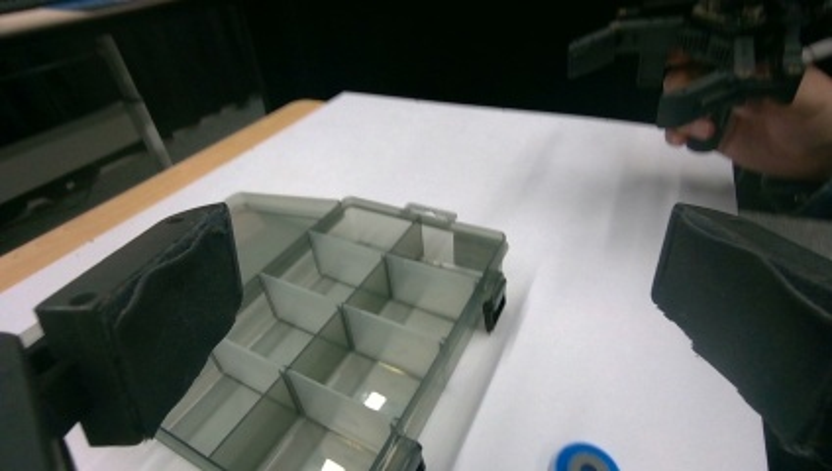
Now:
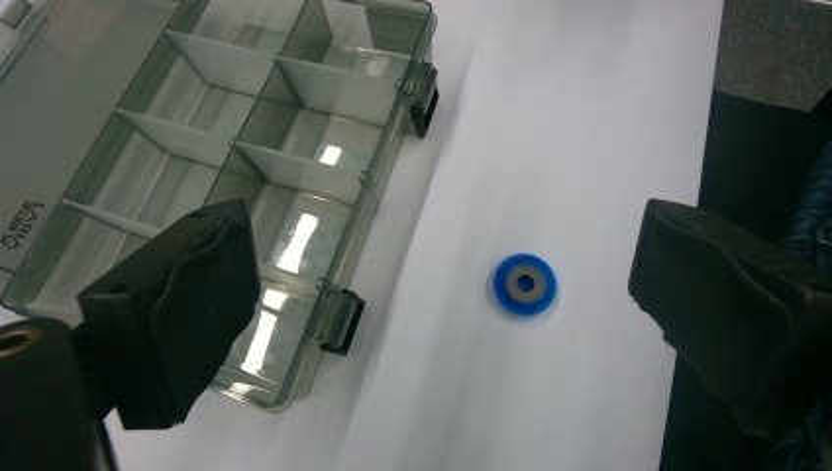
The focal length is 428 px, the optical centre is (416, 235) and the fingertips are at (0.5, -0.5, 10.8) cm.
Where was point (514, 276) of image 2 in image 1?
[577, 464]
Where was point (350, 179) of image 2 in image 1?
[429, 344]
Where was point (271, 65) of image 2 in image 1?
[378, 261]
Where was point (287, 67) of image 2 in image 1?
[391, 263]
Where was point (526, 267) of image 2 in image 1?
[588, 456]
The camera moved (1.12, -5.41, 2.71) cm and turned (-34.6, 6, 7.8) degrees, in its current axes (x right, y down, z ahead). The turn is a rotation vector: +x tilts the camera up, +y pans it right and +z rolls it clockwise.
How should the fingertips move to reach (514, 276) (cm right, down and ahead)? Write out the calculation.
Match in image 1: (577, 464)
Lens distortion: small
With the camera's turn undone = (577, 464) rotated by (34.6, -6, -7.8) degrees = (522, 167)
Parallax in y = 167 - 276 = -109 px
Pixels from centre = 167 - 235 = -68 px
Depth = (focal length · move down - pixels from centre · move ahead) / parallax = (428 · (-5.41) - (-68) · 2.71) / (-109) = (-2315.48 - (-184.28)) / (-109) = -2131.2 / (-109) = 19.6 cm
Right of the camera = (x - centre x) · depth / focal length = (514 - 416) · 19.6 / 428 = 4.5 cm
Down from the camera = (y - centre y) · depth / focal length = (276 - 235) · 19.6 / 428 = 1.9 cm
Offset = (right, down, depth) - fingertips = (4.5, 1.9, 19.6) - (0.5, -0.5, 10.8) = (4.0, 2.4, 8.8) cm
If I closed now, would that point be between the fingertips? no
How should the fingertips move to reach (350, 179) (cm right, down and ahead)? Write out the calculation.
Match in image 1: (429, 344)
Lens distortion: small
With the camera's turn undone = (429, 344) rotated by (34.6, -6, -7.8) degrees = (379, 77)
Parallax in y = 77 - 179 = -102 px
Pixels from centre = 77 - 235 = -158 px
Depth = (focal length · move down - pixels from centre · move ahead) / parallax = (428 · (-5.41) - (-158) · 2.71) / (-102) = (-2315.48 - (-428.18)) / (-102) = -1887.3 / (-102) = 18.5 cm
Right of the camera = (x - centre x) · depth / focal length = (350 - 416) · 18.5 / 428 = -2.9 cm
Down from the camera = (y - centre y) · depth / focal length = (179 - 235) · 18.5 / 428 = -2.4 cm
Offset = (right, down, depth) - fingertips = (-2.9, -2.4, 18.5) - (0.5, -0.5, 10.8) = (-3.4, -1.9, 7.7) cm
If I closed now, would that point be between the fingertips? no
